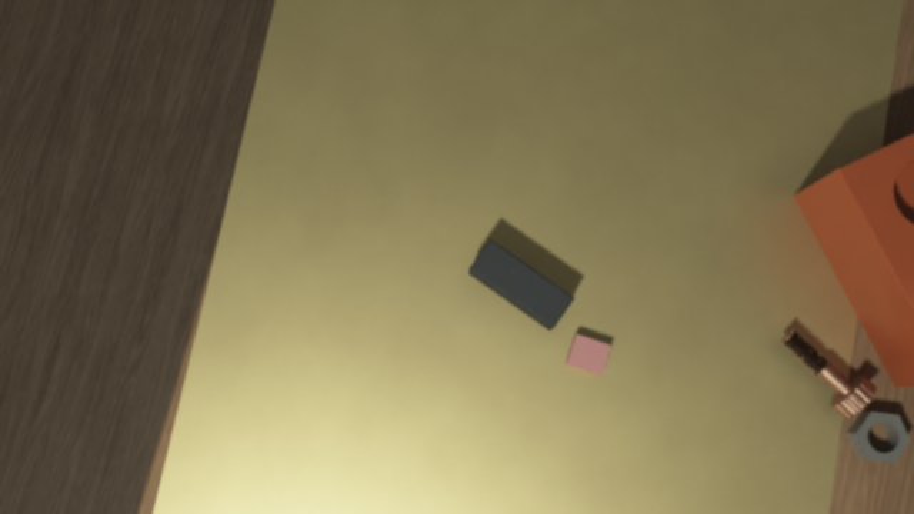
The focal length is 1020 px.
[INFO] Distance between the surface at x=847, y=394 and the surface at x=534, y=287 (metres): 0.177 metres
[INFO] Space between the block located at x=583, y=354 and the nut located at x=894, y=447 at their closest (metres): 0.139 metres
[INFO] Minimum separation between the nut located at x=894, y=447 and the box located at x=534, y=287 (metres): 0.168 metres
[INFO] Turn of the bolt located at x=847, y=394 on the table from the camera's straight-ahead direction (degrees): 48 deg
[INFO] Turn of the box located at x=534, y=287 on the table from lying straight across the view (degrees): 35 deg
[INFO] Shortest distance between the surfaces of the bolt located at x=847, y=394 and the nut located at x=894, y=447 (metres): 0.008 metres
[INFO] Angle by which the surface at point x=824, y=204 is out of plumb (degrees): 0 deg
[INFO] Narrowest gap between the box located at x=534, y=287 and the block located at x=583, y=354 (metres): 0.012 metres
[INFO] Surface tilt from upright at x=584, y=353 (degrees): 90 deg
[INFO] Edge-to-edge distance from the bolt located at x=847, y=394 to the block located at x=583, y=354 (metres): 0.093 metres
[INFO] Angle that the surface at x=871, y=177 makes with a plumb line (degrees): 90 deg
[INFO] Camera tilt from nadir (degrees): 8 deg
